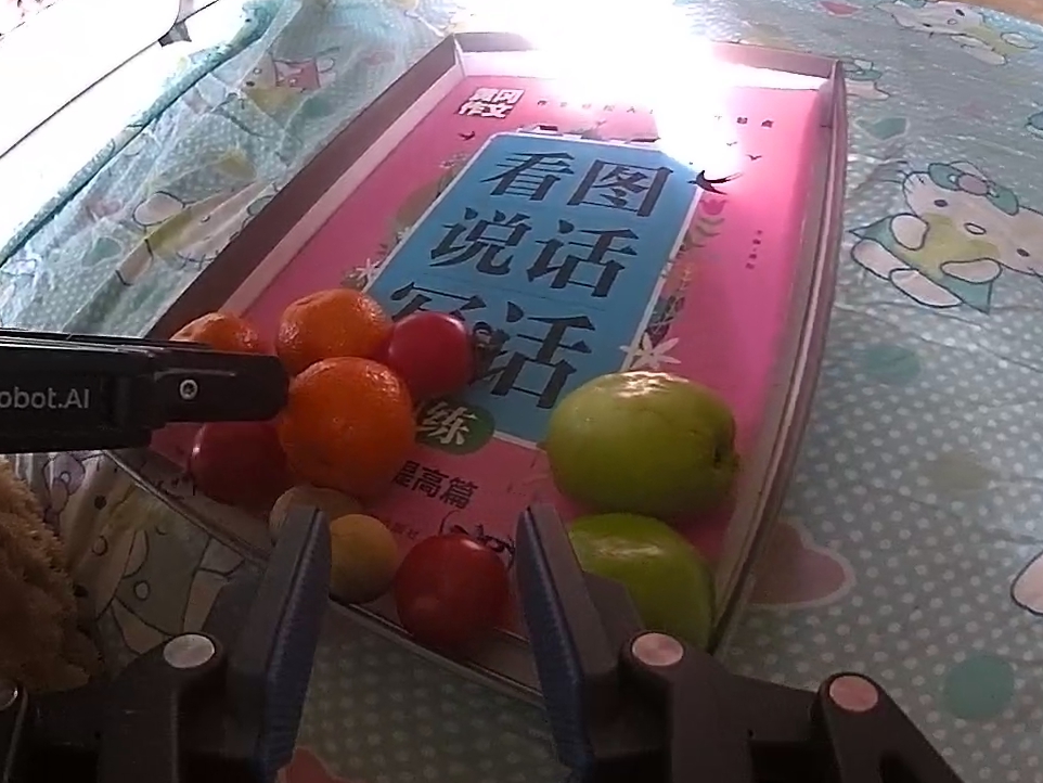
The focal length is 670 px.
how wide the small tomato at <452, 586> is (cm)? No need to be exact.
~3 centimetres
The small tomato at <452, 586> is how far from the camera (cm)? No need to be exact.
~15 centimetres
